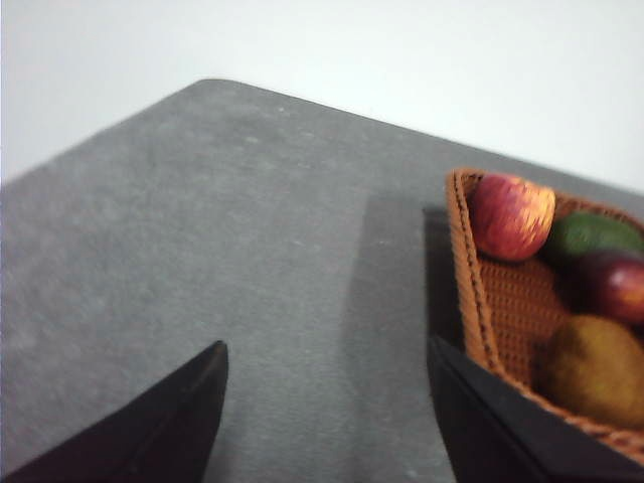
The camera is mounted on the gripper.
- If a function returns true when its first argument is farther from the camera, does `check(the green fruit near [589, 234], the yellowish fruit near [596, 367])` return true? Format: JSON
- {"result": "yes"}
- Raising the minimum range of a depth filter until one of the yellowish fruit near [596, 367] or the green fruit near [589, 234] is dropped, which goes first? Format: JSON
- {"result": "the yellowish fruit"}
- In top-left-origin pixel coordinates, would checking whether the y of the yellowish fruit near [596, 367] exceeds the y of the green fruit near [589, 234] return true? Format: JSON
- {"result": "yes"}
- Which side border of the image, right or left, has more space between it and the wicker basket near [470, 264]? Format: JSON
- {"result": "left"}
- If you push the green fruit near [589, 234] toward the centre of the photo, on which side of it are you, left or right? Format: JSON
- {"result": "right"}
